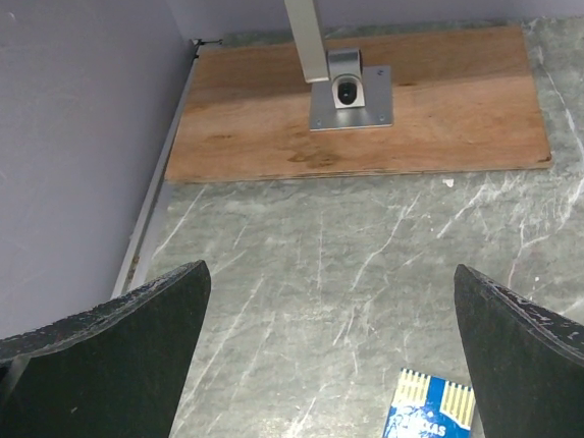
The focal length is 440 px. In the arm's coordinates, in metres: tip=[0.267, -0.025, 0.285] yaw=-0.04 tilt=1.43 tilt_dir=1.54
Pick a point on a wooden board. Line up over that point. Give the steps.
Wooden board: pixel (467, 127)
Spot straight below the gripper: (372, 404)
Error right in the picture: about 0.116 m
Error up in the picture: about 0.292 m
Picture right, in the arm's axes = (cos(yaw), sin(yaw)) = (cos(-0.04), sin(-0.04)) = (0.999, -0.040)
Picture up, in the arm's axes = (-sin(yaw), cos(yaw)) = (0.040, 0.999)
Move = error right * picture right + error up * picture up = 0.116 * (0.999, -0.040) + 0.292 * (0.040, 0.999) = (0.128, 0.287) m
Target = tip + move = (0.267, -0.025) + (0.128, 0.287) = (0.395, 0.262) m
Length of the move = sqrt(0.128^2 + 0.287^2) = 0.314 m
Lined up already (within 0.02 m)? 0.314 >= 0.02, so no
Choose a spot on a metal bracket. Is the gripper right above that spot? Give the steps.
Metal bracket: pixel (353, 91)
Spot straight below the gripper: (372, 404)
Error right in the picture: about -0.011 m
Error up in the picture: about 0.319 m
Picture right, in the arm's axes = (cos(yaw), sin(yaw)) = (cos(-0.04), sin(-0.04)) = (0.999, -0.040)
Picture up, in the arm's axes = (-sin(yaw), cos(yaw)) = (0.040, 0.999)
Move = error right * picture right + error up * picture up = -0.011 * (0.999, -0.040) + 0.319 * (0.040, 0.999) = (0.002, 0.319) m
Target = tip + move = (0.267, -0.025) + (0.002, 0.319) = (0.269, 0.294) m
Length of the move = sqrt(0.002^2 + 0.319^2) = 0.319 m
Lined up (within 0.02 m)? 0.319 >= 0.02, so no
